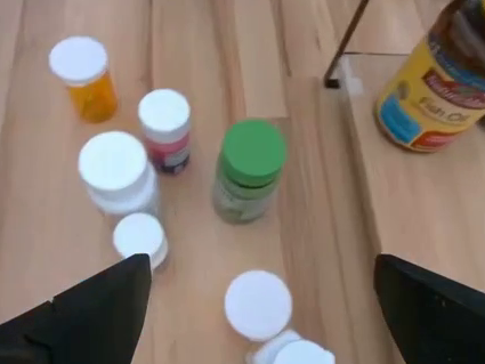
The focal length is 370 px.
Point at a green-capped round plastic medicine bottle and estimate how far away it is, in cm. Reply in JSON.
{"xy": [251, 161], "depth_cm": 24.7}
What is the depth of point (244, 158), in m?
0.248
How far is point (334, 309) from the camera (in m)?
0.313
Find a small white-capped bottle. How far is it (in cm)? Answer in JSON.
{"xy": [114, 167], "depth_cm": 23.7}
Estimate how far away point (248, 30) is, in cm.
41.6
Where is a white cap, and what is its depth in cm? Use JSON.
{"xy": [259, 294], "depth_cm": 24.4}
